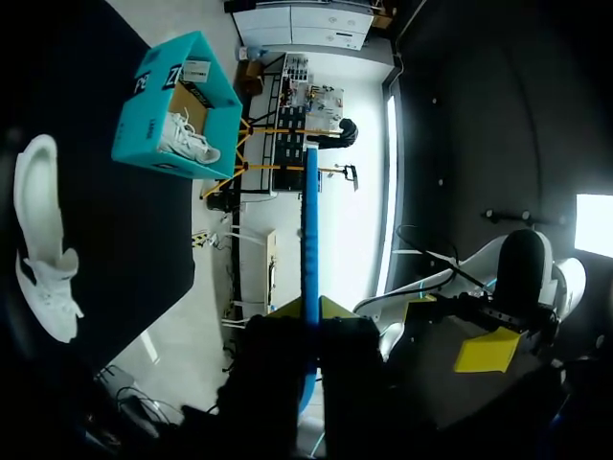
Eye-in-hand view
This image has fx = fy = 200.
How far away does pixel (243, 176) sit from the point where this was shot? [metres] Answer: Approximately 3.039 m.
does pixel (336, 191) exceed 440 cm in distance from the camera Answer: No.
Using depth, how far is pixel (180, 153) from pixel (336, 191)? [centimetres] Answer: Approximately 283.9 cm.
